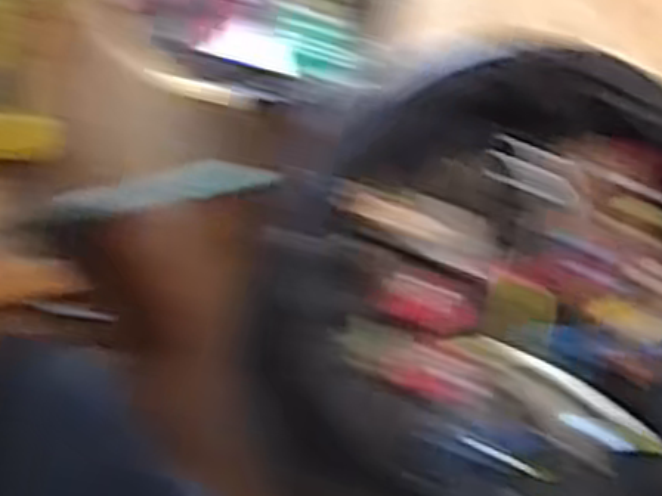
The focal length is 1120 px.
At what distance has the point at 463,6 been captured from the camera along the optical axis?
131.6cm

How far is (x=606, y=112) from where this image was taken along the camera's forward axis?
1.817ft

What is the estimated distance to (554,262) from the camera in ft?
1.79

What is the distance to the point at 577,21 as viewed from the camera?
4.257 ft

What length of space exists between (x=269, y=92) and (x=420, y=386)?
1.547ft

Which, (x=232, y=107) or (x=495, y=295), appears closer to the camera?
(x=495, y=295)

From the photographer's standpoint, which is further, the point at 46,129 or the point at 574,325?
the point at 574,325

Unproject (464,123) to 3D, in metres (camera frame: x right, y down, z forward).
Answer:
(0.069, -0.064, 0.572)

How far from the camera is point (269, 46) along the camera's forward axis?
98.3cm

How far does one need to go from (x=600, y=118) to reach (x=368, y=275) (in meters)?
0.14

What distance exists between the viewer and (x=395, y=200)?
571 millimetres

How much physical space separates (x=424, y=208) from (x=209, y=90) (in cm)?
40.3

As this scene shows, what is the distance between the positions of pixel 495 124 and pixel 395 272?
0.307 ft

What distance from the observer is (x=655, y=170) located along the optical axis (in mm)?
553

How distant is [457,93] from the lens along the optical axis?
1.834 feet

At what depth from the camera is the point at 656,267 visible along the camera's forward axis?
21.47 inches

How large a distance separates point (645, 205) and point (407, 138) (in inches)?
4.99

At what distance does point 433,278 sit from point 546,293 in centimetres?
5.5

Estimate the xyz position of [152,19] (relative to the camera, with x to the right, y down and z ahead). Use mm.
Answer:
(-151, -194, 941)

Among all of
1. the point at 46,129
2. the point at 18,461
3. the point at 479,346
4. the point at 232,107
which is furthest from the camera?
the point at 232,107

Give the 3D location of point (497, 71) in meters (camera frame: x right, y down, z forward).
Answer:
(0.083, -0.088, 0.552)

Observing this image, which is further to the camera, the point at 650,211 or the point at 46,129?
the point at 650,211

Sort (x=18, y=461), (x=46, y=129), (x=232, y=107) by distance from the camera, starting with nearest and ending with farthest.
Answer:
(x=46, y=129) < (x=18, y=461) < (x=232, y=107)
